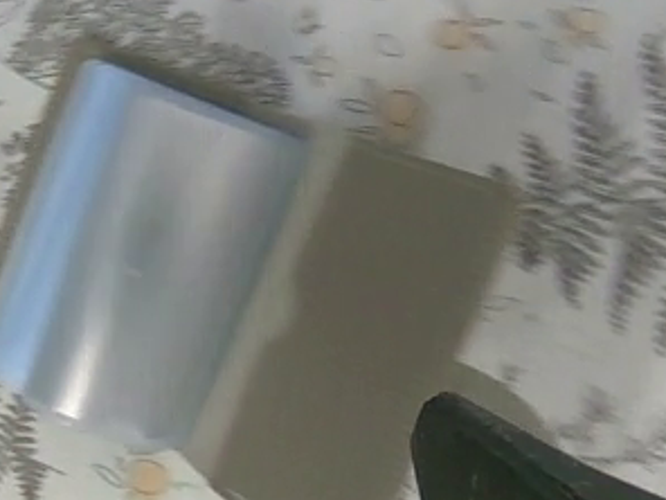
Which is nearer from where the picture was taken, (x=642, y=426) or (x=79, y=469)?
(x=642, y=426)

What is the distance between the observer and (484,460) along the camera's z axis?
0.402 ft

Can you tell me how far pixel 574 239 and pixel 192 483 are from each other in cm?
12.9

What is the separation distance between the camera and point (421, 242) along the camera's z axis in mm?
248

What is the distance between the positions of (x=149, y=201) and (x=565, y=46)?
4.68 inches

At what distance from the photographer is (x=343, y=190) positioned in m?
0.267

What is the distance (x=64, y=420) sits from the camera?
0.975ft

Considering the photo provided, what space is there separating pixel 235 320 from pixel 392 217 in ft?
0.186

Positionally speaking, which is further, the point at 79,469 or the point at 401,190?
the point at 79,469

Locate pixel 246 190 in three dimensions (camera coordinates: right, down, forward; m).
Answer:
(-0.025, -0.017, 0.275)

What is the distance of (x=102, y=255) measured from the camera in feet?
0.877

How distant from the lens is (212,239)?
0.274m

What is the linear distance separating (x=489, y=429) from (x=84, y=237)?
16.7cm

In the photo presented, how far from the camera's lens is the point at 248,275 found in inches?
10.96

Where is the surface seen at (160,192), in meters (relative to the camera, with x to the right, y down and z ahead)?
(-0.049, -0.016, 0.269)

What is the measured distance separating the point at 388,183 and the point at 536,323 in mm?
58

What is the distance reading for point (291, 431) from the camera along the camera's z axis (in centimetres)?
25.8

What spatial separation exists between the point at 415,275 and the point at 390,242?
0.042ft

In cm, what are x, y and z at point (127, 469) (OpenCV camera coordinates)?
(-6.4, 6.8, 29.4)

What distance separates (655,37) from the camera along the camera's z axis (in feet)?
0.899
